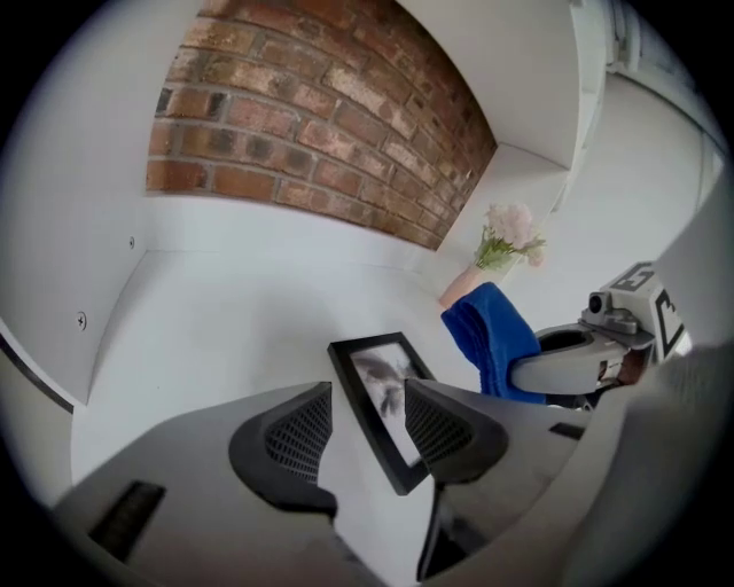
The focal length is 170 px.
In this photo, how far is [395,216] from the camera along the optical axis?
47.0cm

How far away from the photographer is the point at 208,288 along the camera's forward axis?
164 millimetres

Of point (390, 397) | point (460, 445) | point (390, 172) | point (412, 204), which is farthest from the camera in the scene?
point (412, 204)

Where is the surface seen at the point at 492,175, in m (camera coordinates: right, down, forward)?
(0.371, -0.353, 0.388)

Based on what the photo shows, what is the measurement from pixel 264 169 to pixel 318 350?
31.4 cm

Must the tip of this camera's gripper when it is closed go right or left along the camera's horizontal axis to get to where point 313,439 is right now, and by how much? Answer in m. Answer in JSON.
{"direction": "left", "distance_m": 0.035}

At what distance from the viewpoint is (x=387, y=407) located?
147 mm

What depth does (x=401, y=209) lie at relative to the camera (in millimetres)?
466

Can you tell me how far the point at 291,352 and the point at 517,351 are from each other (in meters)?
0.201

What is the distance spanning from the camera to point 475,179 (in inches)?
20.89

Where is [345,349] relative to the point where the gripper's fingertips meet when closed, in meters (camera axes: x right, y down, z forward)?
(-0.032, 0.006, 0.072)

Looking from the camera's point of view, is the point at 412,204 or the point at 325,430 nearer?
the point at 325,430

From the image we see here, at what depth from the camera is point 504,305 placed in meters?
0.110

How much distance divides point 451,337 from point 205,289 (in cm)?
40.7

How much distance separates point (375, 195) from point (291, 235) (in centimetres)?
23.8

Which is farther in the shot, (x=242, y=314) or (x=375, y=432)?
(x=242, y=314)

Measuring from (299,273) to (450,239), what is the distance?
18.13 inches

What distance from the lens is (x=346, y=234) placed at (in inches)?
13.33

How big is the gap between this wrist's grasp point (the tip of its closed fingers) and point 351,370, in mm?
63

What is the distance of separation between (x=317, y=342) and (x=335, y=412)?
0.256ft

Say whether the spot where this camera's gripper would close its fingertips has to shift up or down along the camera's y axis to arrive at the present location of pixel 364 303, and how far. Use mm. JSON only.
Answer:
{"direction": "up", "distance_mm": 39}

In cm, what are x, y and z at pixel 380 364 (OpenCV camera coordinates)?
(1.4, 7.8, 18.6)

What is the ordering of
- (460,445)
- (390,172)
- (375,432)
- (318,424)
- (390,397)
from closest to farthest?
(460,445)
(318,424)
(375,432)
(390,397)
(390,172)

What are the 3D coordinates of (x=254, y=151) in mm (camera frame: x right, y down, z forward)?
(-189, -239, 209)

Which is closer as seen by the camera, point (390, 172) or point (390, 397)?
point (390, 397)

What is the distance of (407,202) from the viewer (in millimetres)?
459

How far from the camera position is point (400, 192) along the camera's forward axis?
0.423m
